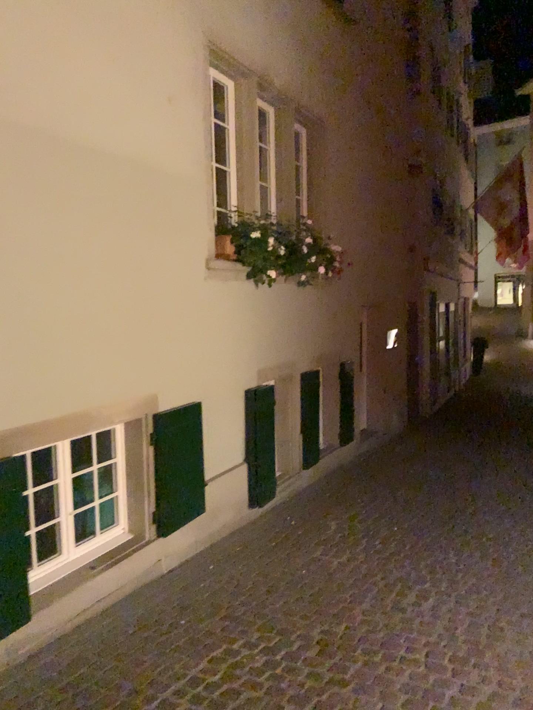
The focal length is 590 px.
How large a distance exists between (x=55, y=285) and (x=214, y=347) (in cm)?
171

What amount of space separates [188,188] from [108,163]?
88 cm

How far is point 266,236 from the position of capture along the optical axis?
485 centimetres

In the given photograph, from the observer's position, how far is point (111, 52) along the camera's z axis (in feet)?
11.4

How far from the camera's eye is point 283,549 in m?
4.39

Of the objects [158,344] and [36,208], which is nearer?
[36,208]

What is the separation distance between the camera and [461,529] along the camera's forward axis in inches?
185

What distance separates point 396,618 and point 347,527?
145cm

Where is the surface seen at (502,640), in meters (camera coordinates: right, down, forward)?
(1.27, 1.57, 3.16)

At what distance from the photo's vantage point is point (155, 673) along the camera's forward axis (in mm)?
2783

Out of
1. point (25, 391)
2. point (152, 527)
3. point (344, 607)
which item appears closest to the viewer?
point (25, 391)

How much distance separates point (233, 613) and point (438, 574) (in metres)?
1.44

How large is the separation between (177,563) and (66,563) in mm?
900

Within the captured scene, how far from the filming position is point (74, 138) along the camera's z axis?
10.7 feet

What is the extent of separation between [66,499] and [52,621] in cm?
66

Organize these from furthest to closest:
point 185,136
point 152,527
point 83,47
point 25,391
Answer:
point 185,136
point 152,527
point 83,47
point 25,391

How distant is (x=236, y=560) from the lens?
4188 millimetres

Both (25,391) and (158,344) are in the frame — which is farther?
(158,344)

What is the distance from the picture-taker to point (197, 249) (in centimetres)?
441

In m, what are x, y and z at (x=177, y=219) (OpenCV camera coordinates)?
(-0.62, -0.90, 4.17)

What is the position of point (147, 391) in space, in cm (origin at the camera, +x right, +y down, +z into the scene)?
(-79, 29, 394)

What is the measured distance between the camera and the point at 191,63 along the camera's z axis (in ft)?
14.0

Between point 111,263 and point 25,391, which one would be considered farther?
point 111,263
